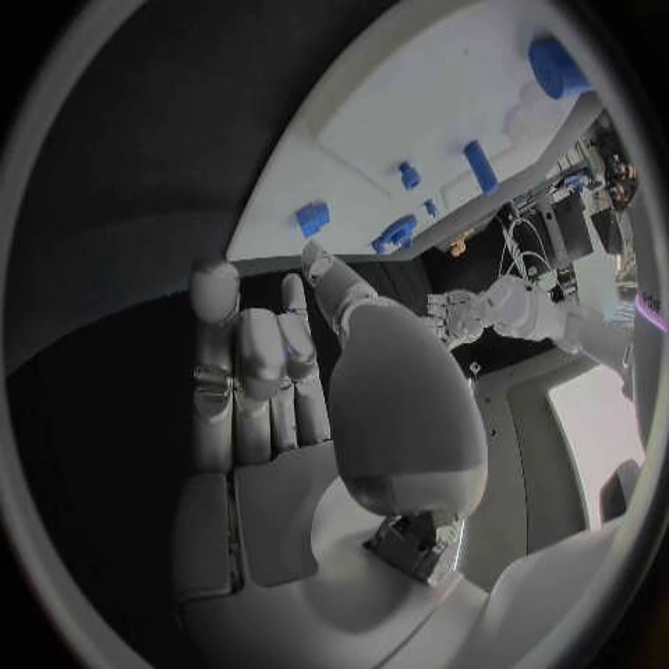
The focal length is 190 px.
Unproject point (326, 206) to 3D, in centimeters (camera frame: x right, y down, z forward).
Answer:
(-0.3, -8.9, 15.1)

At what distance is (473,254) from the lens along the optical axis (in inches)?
80.09

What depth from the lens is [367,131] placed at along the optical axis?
0.241 feet

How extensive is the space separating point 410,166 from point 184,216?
6.34 inches

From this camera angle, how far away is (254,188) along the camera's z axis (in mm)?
104

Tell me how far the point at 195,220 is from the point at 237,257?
59 mm

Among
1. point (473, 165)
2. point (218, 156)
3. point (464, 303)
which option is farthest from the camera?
point (464, 303)

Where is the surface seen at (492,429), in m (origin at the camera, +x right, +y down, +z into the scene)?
(1.810, 0.865, 1.525)

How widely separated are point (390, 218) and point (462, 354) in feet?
10.66

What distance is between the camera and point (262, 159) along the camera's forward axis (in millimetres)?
85

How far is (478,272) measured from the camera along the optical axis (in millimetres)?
2012

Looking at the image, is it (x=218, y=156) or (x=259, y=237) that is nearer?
(x=218, y=156)

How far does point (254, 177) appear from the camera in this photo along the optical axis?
9.5cm

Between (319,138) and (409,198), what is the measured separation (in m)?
0.18

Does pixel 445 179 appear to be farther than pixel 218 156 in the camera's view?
Yes

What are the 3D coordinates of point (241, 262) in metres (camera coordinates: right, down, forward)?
(-0.087, -0.055, 0.168)

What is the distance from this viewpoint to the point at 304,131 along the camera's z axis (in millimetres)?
74

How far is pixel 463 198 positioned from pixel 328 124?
345mm

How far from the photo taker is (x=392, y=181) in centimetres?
13.4

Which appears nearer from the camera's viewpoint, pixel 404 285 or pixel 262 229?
pixel 262 229

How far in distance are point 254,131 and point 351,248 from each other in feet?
0.78

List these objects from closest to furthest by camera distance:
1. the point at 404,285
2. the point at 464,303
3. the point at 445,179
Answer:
the point at 445,179, the point at 464,303, the point at 404,285

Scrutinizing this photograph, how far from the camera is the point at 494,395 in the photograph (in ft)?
6.17
